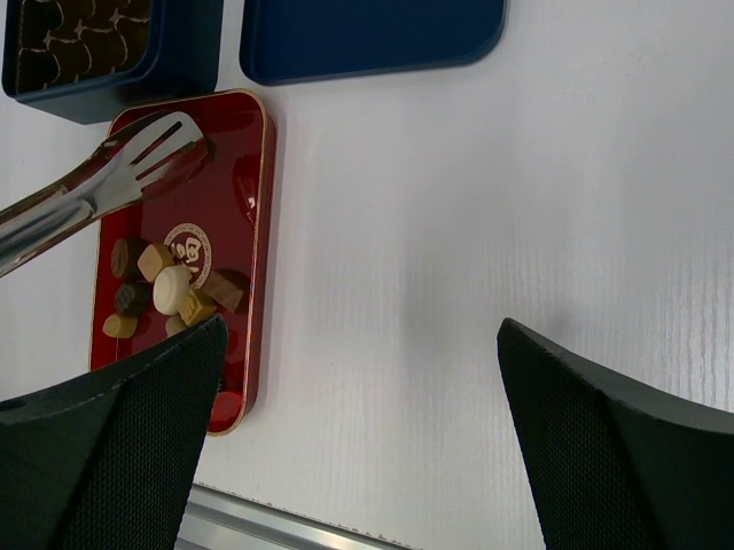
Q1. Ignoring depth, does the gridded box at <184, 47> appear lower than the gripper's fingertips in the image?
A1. No.

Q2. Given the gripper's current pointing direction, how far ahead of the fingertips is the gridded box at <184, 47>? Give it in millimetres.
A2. Roughly 240 millimetres.

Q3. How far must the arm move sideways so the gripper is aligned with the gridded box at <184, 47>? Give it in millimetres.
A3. Roughly 128 millimetres to the left for the gridded box at <184, 47>.

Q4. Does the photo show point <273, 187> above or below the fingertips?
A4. Point <273, 187> appears above the fingertips in the photo.

